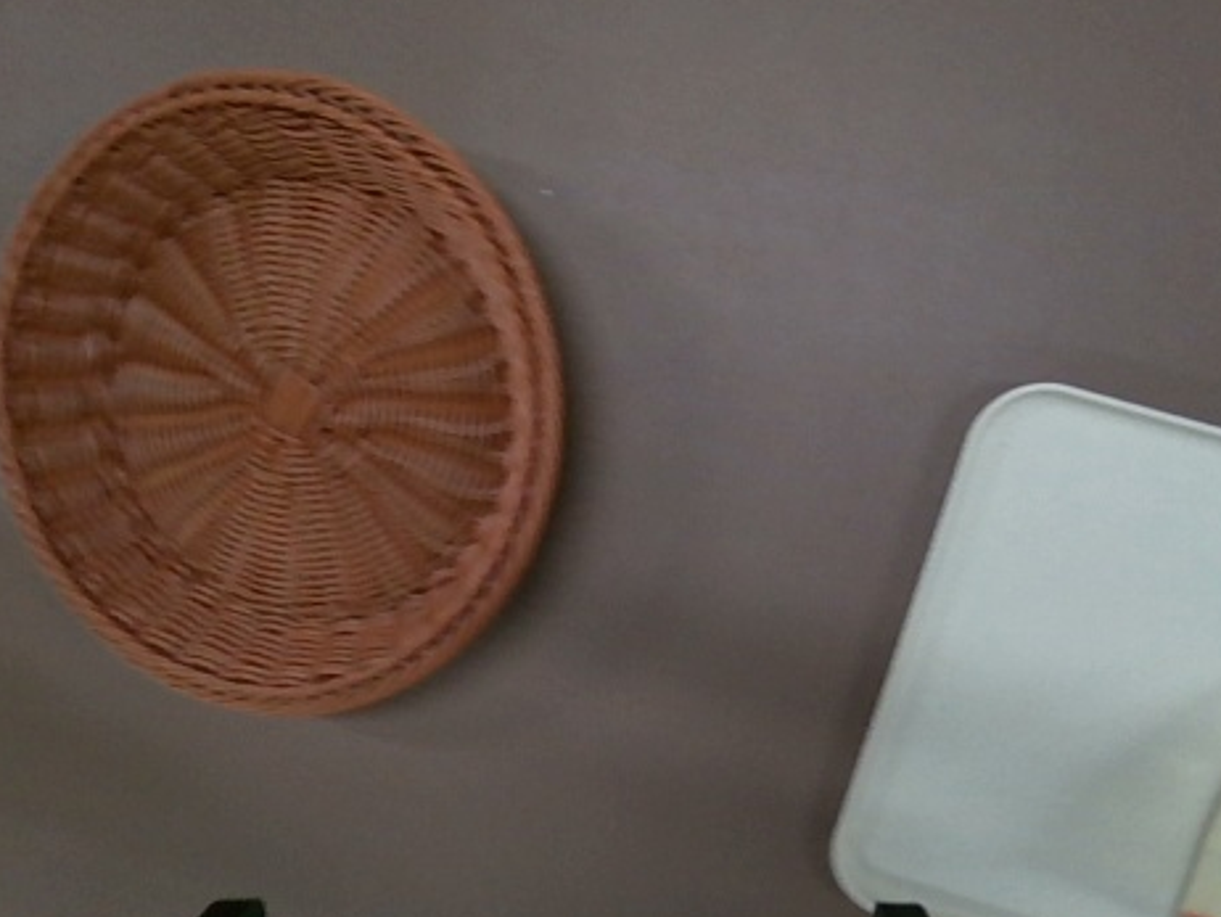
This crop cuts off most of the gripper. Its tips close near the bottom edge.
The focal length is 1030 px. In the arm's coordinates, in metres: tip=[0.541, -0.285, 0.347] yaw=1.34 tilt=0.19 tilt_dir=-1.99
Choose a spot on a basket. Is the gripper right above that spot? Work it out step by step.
Basket: at (281, 408)
Spot straight below the gripper: (754, 602)
Offset right in the image ≈ -0.236 m
Offset up in the image ≈ 0.098 m
Image right, in the arm's axes = (cos(yaw), sin(yaw)) = (cos(1.34), sin(1.34)) = (0.229, 0.973)
Image up, in the arm's axes = (-sin(yaw), cos(yaw)) = (-0.973, 0.229)
Move = offset right · image right + offset up · image up = -0.236 · (0.229, 0.973) + 0.098 · (-0.973, 0.229) = (-0.149, -0.207) m
New position = tip + move = (0.541, -0.285) + (-0.149, -0.207) = (0.392, -0.492) m
Distance to move = √((-0.149)² + (-0.207)²) = 0.255 m
Lined up (within 0.02 m)? 0.255 ≥ 0.02, so no
